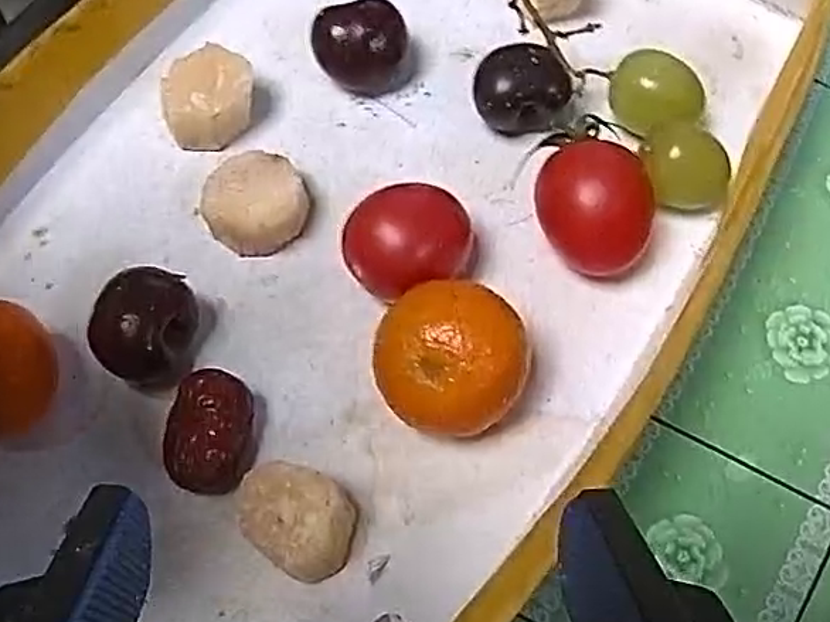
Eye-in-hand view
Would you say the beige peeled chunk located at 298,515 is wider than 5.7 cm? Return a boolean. False
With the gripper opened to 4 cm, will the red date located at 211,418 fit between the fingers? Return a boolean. True
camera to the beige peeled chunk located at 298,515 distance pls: 18.3 cm.
